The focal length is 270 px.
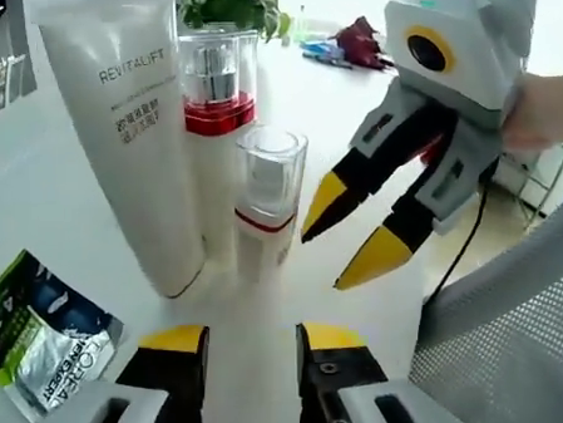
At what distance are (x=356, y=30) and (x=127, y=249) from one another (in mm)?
1092

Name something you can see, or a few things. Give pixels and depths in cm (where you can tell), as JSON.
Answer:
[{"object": "clear cap", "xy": [266, 205]}, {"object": "grey mesh chair", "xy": [514, 343]}, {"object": "large white REVITALIFT tube", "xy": [138, 129], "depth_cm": 8.0}]

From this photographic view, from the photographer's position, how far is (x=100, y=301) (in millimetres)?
160

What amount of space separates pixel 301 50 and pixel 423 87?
107.4 centimetres

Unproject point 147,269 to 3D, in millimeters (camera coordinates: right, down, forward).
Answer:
(-72, 32, 129)

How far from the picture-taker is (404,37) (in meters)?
0.10

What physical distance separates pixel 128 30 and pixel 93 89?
0.081 feet

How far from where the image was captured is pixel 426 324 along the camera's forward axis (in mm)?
191

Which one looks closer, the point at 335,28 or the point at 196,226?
the point at 196,226

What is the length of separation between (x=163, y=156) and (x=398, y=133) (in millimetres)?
136

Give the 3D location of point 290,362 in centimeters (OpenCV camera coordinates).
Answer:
(0.9, 10.0, 15.7)

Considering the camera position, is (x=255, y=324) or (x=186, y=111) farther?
(x=255, y=324)

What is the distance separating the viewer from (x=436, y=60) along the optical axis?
0.10m

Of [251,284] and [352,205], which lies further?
[251,284]

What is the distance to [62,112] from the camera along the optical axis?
1.352ft

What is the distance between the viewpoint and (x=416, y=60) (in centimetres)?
11.1

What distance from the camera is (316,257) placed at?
0.22 m

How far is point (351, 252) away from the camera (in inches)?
9.13
